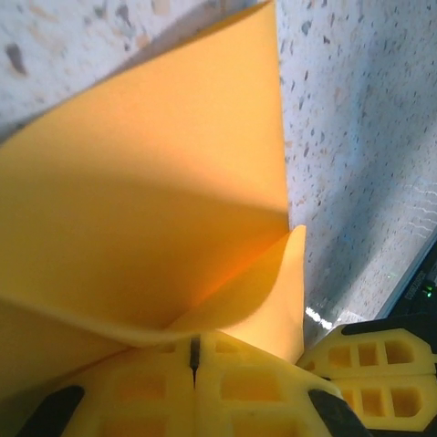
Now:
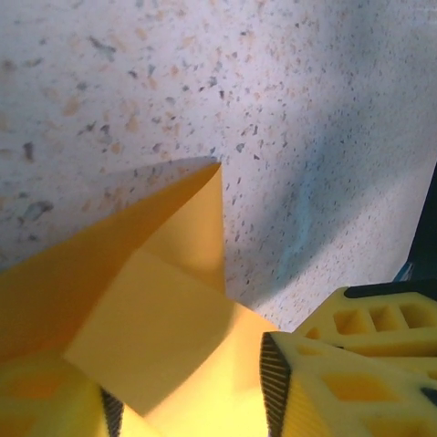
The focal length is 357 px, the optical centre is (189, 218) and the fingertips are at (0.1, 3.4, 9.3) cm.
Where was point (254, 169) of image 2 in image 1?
[324, 57]
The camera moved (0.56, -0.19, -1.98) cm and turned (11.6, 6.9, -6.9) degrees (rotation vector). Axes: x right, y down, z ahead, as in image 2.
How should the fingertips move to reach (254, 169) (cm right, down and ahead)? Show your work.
Same point in image 1: (324, 57)
Lens distortion: small
Without the rotation = (324, 57) rotated by (-11.6, -6.9, 6.9) degrees = (283, 155)
Disparity in x = 283 − 254 = 29 px
Pixels from centre = 283 − 189 = 94 px
Depth = (focal length × move right − pixels from centre × move ahead) / disparity = (357 × 0.56 − 94 × (-1.98)) / 29 = (199.92 − (-186.12)) / 29 = 386.04 / 29 = 13.3 cm
Right of the camera = (x − centre x) × depth / focal length = (254 − 189) × 13.3 / 357 = 2.4 cm
Down from the camera = (y − centre y) × depth / focal length = (169 − 218) × 13.3 / 357 = -1.8 cm
Offset = (right, down, depth) − fingertips = (2.4, -1.8, 13.3) − (0.1, 3.4, 9.3) = (2.3, -5.2, 4.0) cm
Between the fingers? no
